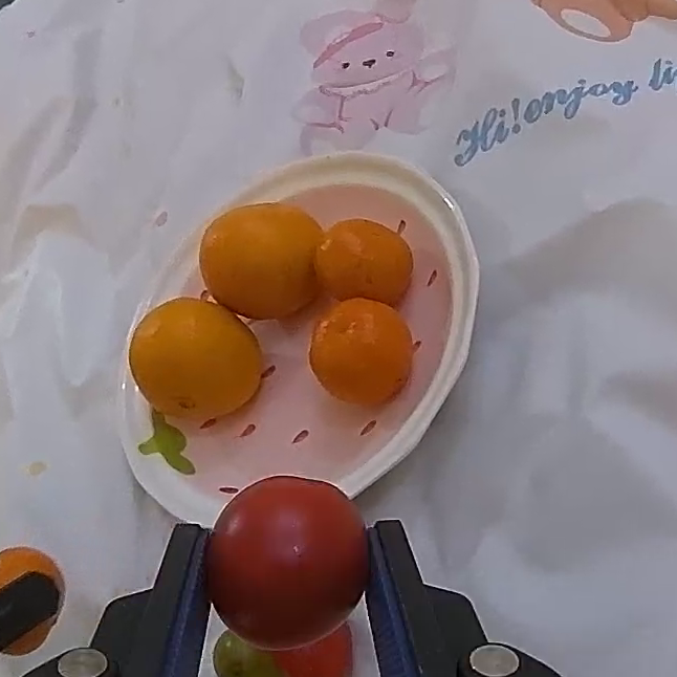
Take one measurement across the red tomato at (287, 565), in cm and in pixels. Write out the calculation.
True size ≈ 3.2 cm
Opposite edges: (287, 476), (287, 650)
Apparent size = 650 − 476 = 174 px
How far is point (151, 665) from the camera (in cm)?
7.7
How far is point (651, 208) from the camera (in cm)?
21.6
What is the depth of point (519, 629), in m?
0.197
